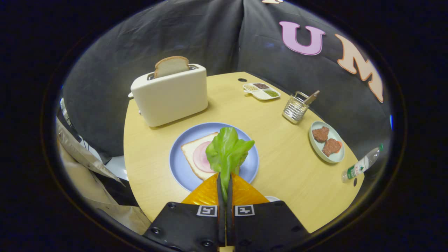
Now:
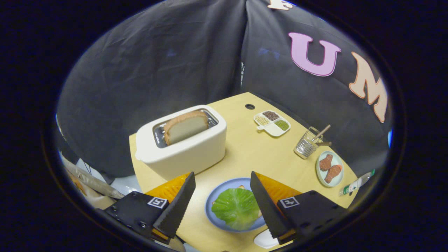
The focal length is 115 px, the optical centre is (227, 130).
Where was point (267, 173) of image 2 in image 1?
[250, 128]
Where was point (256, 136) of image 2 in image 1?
[243, 98]
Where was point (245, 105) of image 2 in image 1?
[238, 79]
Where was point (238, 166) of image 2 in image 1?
[220, 117]
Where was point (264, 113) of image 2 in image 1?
[254, 84]
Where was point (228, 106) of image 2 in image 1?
[220, 79]
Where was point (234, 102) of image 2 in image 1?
[227, 76]
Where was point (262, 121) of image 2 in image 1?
[251, 88]
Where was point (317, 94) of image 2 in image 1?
[308, 69]
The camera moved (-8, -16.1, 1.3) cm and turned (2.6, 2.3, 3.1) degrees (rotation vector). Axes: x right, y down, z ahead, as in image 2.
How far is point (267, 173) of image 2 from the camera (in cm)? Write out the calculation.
In image 1: (250, 128)
Lens distortion: too large to triangulate
Depth by eye ≈ 34.6 cm
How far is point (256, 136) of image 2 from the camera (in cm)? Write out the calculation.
In image 1: (243, 98)
Lens distortion: too large to triangulate
Depth by eye ≈ 46.4 cm
